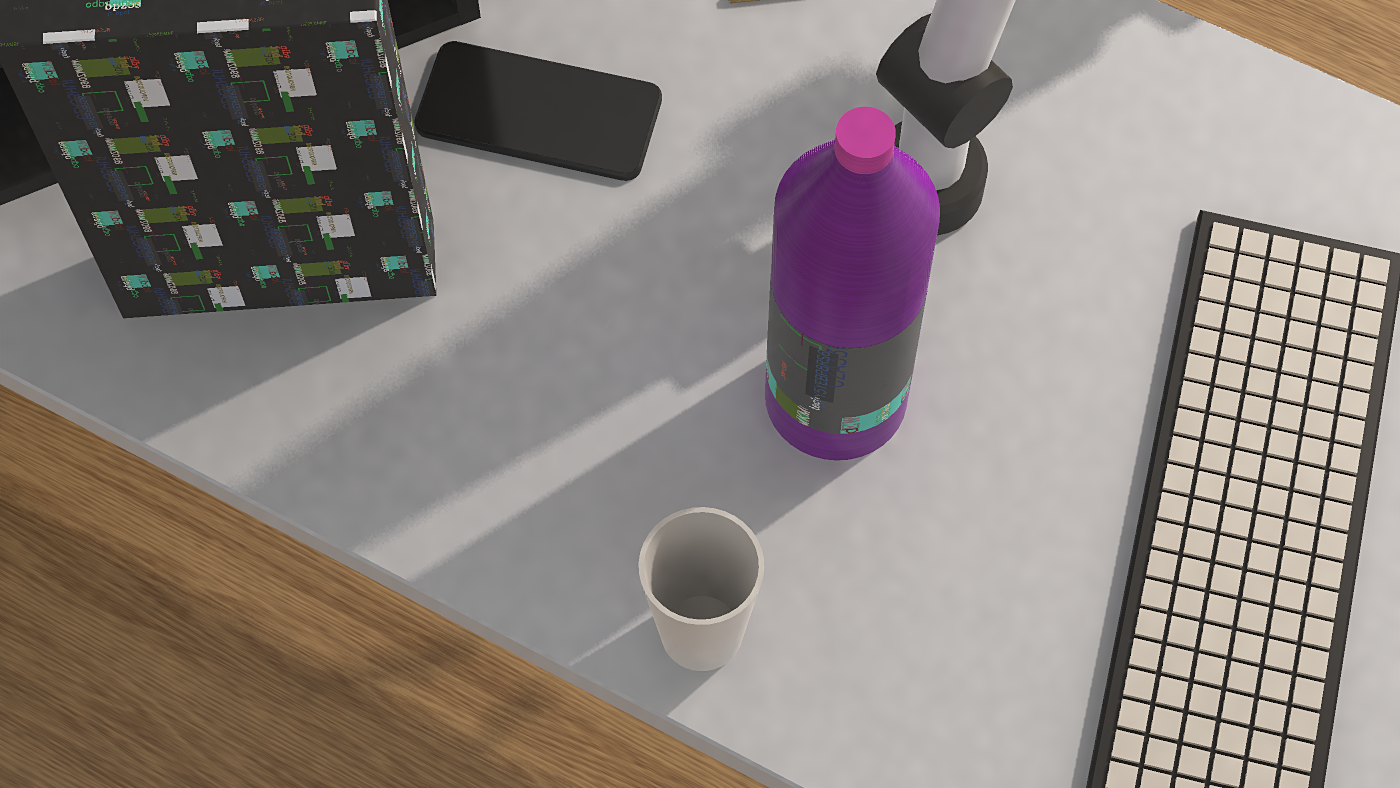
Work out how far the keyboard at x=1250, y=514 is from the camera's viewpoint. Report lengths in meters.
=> Roughly 1.45 m from the viewpoint.
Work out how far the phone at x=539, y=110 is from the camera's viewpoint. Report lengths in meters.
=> Roughly 1.58 m from the viewpoint.
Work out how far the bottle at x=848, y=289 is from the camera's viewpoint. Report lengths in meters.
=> Roughly 1.28 m from the viewpoint.
